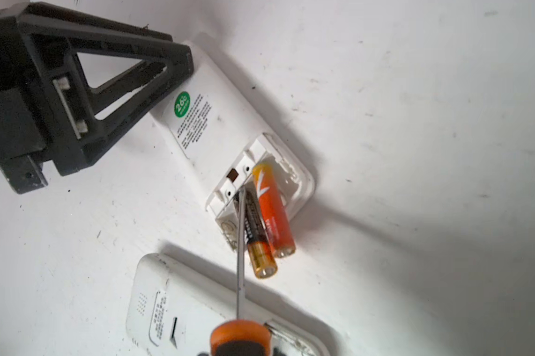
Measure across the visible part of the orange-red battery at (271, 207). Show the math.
Physical span ≈ 4.1 cm
Opposite edges: (259, 163), (285, 256)
Span in the image = √((285 − 259)² + (256 − 163)²) = 97 px
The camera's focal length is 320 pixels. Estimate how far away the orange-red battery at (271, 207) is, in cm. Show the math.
Distance = focal length × physical span ÷ span in the image = 320 × 4.1 ÷ 97 = 13.5 cm
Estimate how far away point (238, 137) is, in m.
0.155
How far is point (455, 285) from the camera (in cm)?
10.5
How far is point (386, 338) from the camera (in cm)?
11.6
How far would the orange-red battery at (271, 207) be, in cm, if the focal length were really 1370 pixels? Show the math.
Distance = focal length × physical span ÷ span in the image = 1370 × 4.1 ÷ 97 = 57.9 cm
